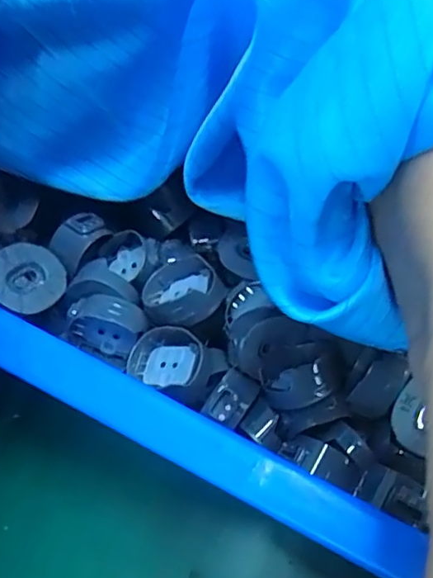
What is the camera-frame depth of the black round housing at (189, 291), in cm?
21.0
